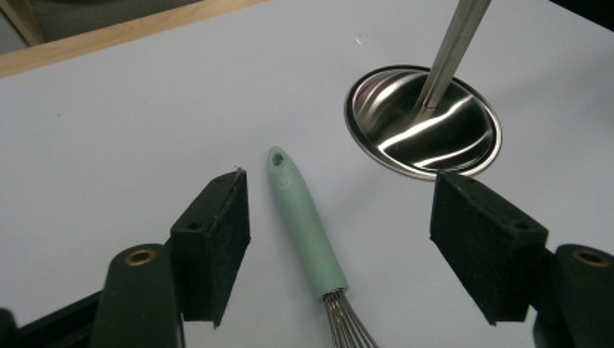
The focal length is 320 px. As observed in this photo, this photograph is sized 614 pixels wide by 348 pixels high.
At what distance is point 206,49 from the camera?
0.345 m

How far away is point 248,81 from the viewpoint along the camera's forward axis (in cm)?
31.9

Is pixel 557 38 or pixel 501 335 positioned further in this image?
pixel 557 38

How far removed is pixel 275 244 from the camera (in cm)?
22.6

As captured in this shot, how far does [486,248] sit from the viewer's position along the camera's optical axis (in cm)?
7.6

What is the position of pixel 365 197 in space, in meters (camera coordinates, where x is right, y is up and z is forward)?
(0.046, -0.019, 0.251)

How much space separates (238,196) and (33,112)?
30.4 cm

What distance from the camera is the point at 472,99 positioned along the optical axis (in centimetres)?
31.0

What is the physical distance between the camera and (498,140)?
0.942 feet

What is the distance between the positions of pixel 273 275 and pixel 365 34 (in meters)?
0.294

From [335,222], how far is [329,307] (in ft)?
0.219

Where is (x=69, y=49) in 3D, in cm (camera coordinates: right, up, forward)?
(-26.8, 14.1, 35.7)

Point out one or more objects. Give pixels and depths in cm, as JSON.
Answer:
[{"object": "whisk", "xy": [307, 231], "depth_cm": 20.8}]

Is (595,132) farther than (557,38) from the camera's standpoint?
No

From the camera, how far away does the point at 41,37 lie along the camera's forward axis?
127.7 centimetres

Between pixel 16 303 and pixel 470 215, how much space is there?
0.260 metres

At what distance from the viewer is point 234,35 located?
1.182 feet

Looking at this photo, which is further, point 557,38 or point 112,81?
point 557,38
